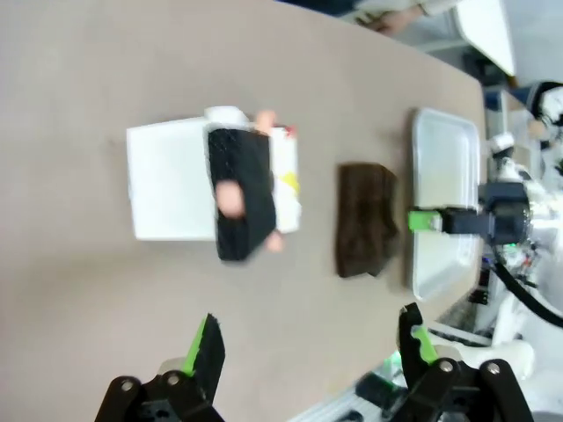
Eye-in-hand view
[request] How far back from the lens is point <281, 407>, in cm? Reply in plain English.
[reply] Point <281, 407> appears at a camera distance of 41.8 cm.
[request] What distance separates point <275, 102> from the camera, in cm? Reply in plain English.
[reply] Point <275, 102> appears at a camera distance of 35.6 cm.
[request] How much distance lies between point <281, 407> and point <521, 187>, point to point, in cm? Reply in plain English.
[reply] A straight line from point <281, 407> to point <521, 187> would be 46.0 cm long.
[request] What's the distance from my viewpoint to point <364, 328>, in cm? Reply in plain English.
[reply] The estimated depth of point <364, 328> from the camera is 51.0 cm.
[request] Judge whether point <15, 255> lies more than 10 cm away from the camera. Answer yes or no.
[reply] Yes.
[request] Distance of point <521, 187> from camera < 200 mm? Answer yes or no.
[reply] No.
